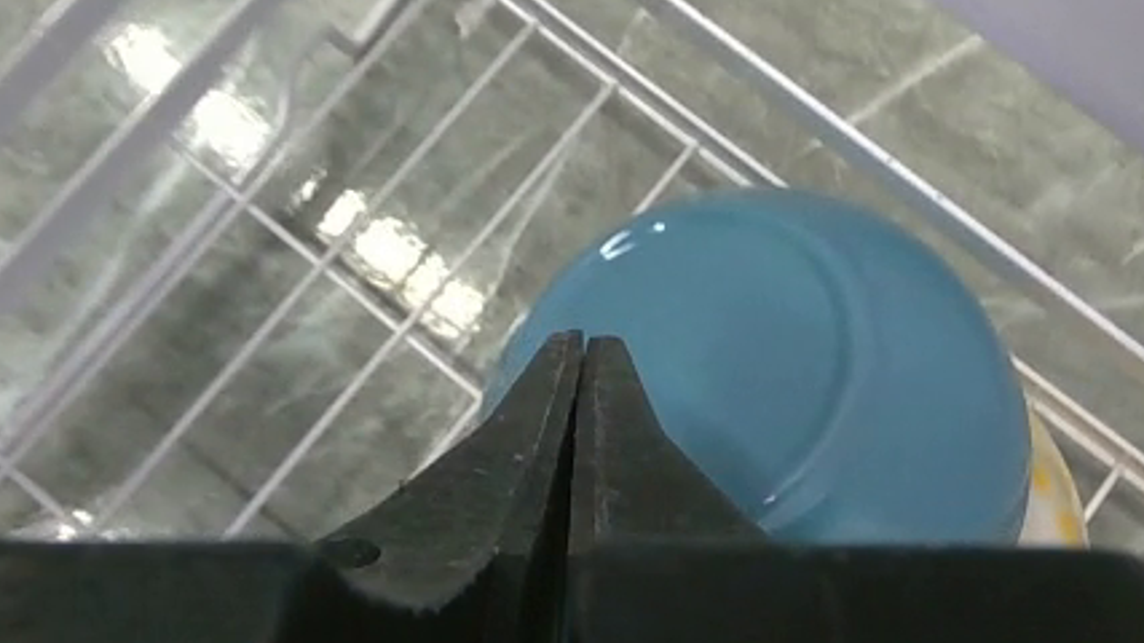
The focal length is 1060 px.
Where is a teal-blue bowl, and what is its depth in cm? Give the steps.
Location: (818, 354)
Opposite edges: (573, 262), (1030, 467)
Span in the image = sqrt((1030 - 573)^2 + (467 - 262)^2) = 501 px
True span ≈ 9.6 cm
Depth = focal length * true span / span in the image = 1060 * 9.6 / 501 = 20.3 cm
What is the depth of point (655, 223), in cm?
21.7
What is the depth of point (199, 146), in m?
0.311
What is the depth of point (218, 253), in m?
0.306
